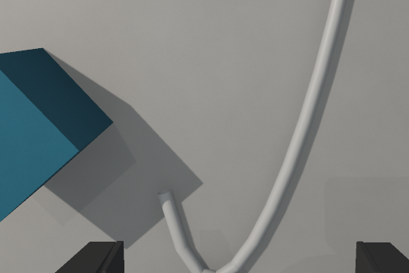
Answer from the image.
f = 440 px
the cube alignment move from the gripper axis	left 7.3 cm, up 3.2 cm
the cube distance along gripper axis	4.1 cm
